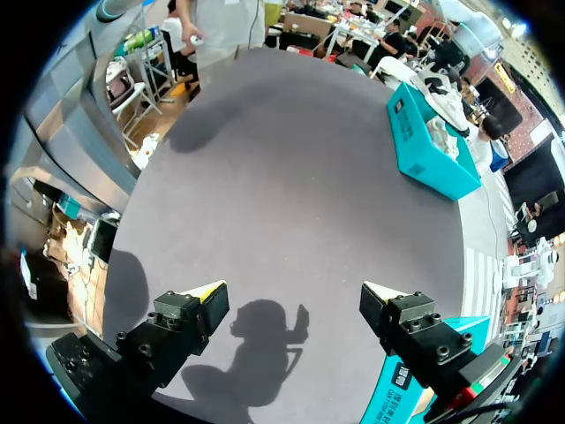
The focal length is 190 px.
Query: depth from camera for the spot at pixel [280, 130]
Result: 427 millimeters
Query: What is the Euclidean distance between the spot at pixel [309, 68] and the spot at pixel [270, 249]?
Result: 723 millimeters
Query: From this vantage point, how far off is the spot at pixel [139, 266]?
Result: 262 millimeters
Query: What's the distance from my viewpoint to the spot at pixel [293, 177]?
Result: 388 millimeters
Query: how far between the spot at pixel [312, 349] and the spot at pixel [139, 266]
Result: 370 millimeters
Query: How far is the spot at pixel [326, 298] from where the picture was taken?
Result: 319 millimeters
